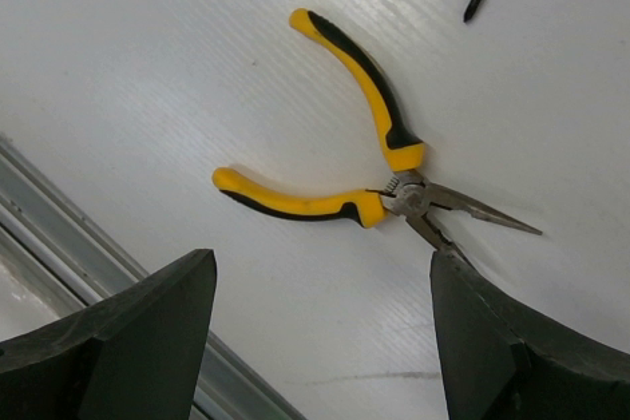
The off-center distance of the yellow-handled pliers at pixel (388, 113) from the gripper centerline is 2.7 cm to the right.
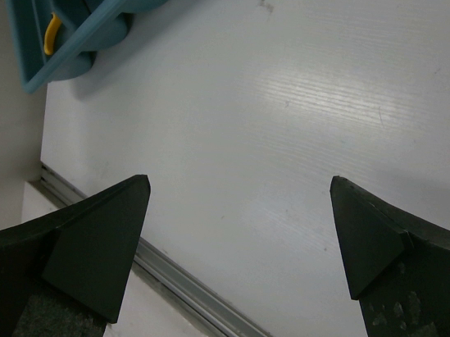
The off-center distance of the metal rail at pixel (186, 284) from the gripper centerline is 9.1 cm to the left.
